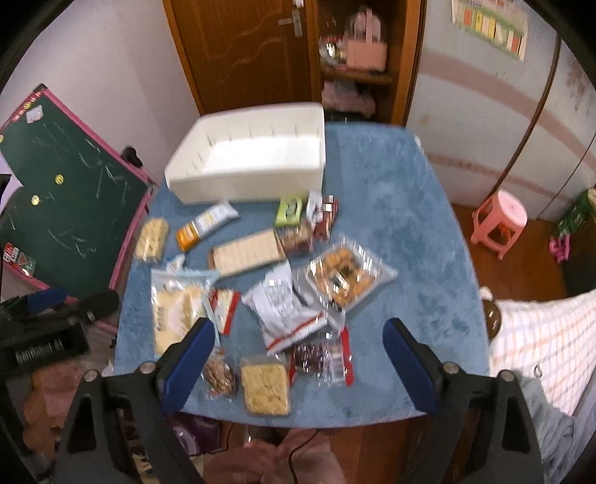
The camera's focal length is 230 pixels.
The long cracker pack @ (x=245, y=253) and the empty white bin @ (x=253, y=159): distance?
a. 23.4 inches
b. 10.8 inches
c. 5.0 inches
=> b. 10.8 inches
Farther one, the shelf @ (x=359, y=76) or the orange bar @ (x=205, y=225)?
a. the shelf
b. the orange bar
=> a. the shelf
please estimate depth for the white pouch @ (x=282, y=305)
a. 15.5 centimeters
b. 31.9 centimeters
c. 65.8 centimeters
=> b. 31.9 centimeters
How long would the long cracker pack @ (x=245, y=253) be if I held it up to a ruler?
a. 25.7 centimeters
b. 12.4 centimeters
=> b. 12.4 centimeters
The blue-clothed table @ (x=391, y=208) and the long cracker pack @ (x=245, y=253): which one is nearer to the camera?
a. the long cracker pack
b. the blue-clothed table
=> a. the long cracker pack
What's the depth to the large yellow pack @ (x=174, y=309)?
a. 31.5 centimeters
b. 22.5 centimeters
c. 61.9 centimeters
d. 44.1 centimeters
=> a. 31.5 centimeters
